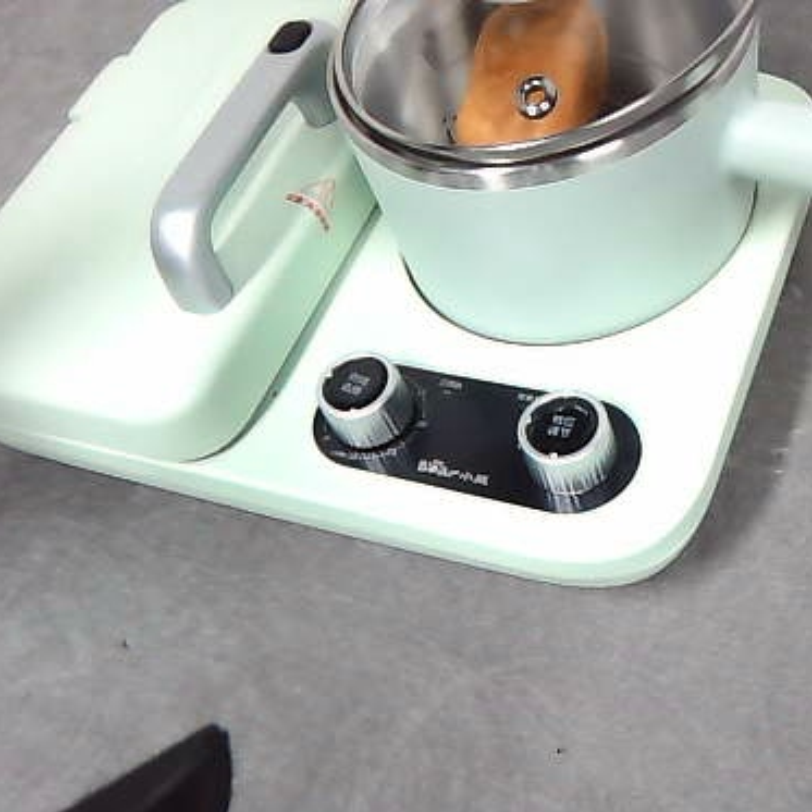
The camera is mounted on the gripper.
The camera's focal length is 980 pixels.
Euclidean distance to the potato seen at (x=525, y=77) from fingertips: 0.295 m
